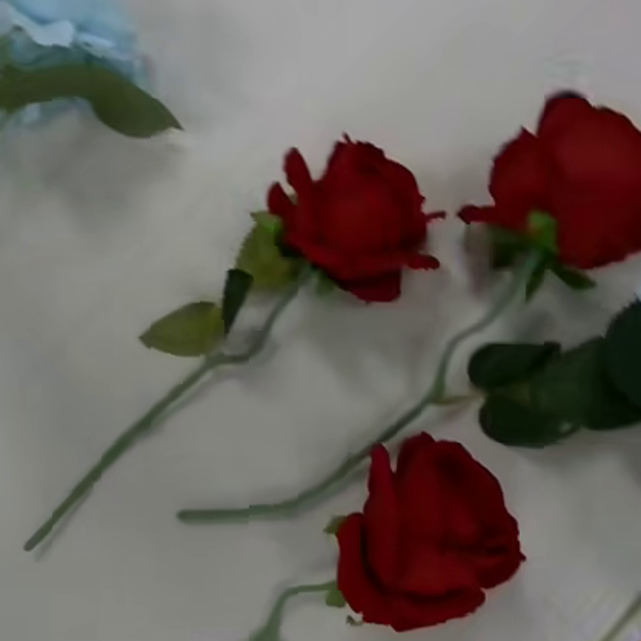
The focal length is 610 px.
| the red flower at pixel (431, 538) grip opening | 0.080 m. |
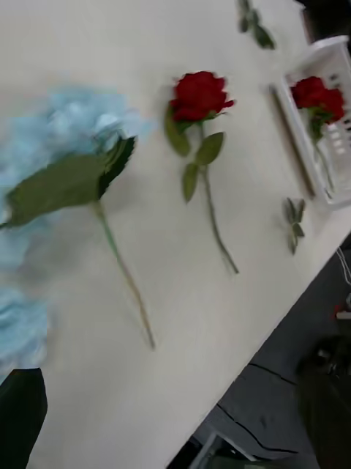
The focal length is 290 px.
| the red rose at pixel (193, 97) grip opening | 0.081 m. |
